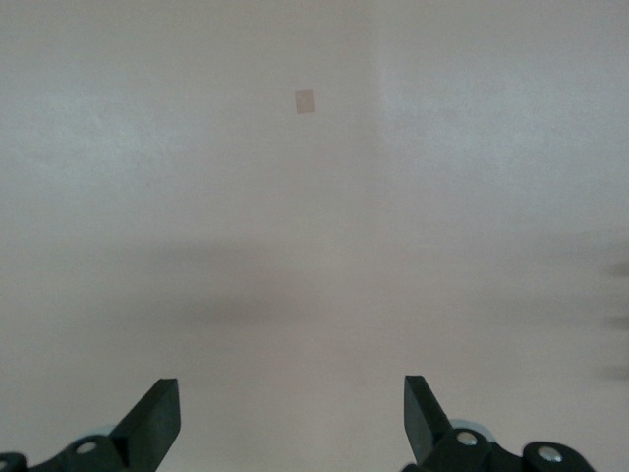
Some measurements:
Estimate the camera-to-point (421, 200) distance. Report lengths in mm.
524 mm or so.
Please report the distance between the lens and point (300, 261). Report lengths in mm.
Somewhere near 549 mm.
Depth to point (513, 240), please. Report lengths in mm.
I'd say 524 mm.
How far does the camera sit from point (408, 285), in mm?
Depth: 544 mm.
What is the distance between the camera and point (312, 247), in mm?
Roughly 545 mm from the viewpoint.
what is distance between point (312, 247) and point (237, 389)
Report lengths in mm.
254 mm
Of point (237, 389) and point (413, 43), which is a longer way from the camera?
The farther one is point (237, 389).
